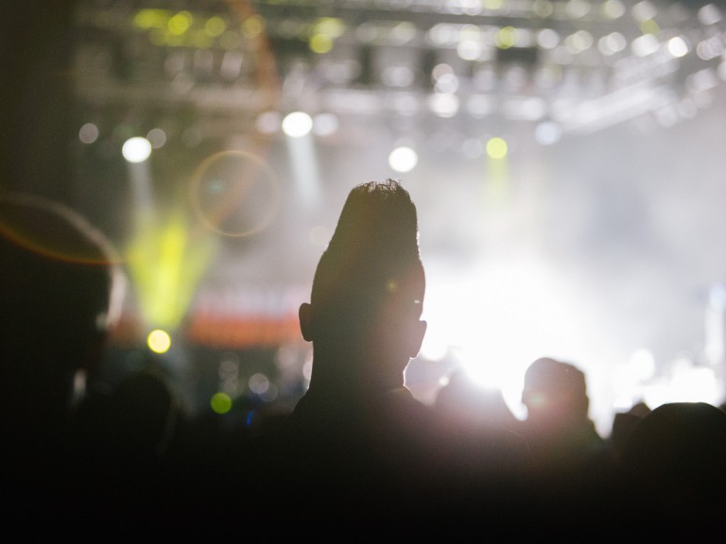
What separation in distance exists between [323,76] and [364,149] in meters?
4.15

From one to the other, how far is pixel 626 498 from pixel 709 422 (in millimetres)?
504

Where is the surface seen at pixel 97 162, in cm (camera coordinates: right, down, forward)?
(-579, -238, 1630)

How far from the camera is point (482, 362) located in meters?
12.6

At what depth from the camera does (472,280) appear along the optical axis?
1724 cm

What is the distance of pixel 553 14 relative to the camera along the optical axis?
1057 centimetres

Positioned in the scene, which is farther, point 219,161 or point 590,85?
point 219,161

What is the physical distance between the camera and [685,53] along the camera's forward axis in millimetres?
11468

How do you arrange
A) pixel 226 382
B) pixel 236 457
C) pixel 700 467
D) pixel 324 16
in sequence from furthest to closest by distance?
1. pixel 226 382
2. pixel 324 16
3. pixel 700 467
4. pixel 236 457

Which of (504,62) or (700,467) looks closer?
(700,467)

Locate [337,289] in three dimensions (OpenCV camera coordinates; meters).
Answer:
(-0.04, 0.03, 1.33)

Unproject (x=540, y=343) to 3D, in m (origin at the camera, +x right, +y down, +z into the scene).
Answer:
(3.56, 1.43, 15.13)

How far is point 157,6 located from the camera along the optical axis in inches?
413

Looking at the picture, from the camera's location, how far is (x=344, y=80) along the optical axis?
13.0m

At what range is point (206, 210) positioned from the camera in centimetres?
1697

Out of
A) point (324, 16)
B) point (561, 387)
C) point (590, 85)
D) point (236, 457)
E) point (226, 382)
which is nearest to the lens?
point (236, 457)

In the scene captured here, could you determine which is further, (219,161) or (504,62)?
(219,161)

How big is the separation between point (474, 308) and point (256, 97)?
6.53m

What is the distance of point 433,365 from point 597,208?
41.2 ft

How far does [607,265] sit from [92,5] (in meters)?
10.8

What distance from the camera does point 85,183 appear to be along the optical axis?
1637 centimetres

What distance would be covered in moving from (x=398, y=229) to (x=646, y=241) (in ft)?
47.5

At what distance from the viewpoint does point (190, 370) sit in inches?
641
